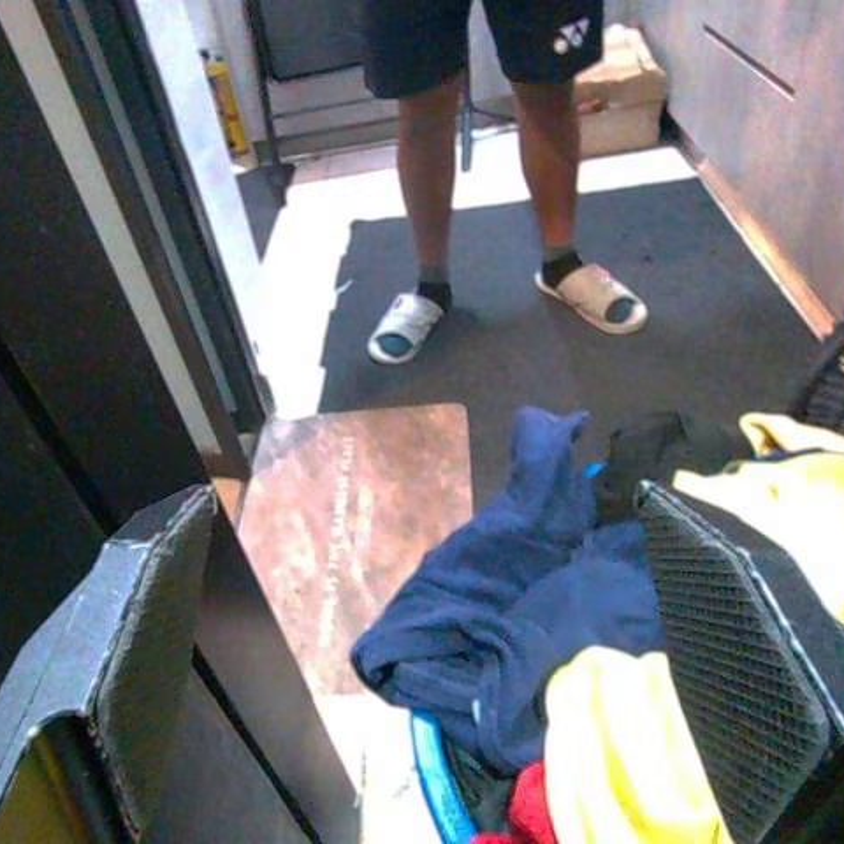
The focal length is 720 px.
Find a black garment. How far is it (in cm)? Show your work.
Pixel: (670, 440)
Endpoints: (595, 489), (719, 426)
Size in pixels = √((719 − 595)² + (489 − 426)²) = 139 px
Actual size ≈ 7.8 cm
Depth = focal length × actual size / size in pixels = 720 × 7.8 / 139 = 40.4 cm
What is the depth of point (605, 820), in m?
0.248
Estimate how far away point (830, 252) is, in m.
1.095
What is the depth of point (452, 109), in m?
1.159
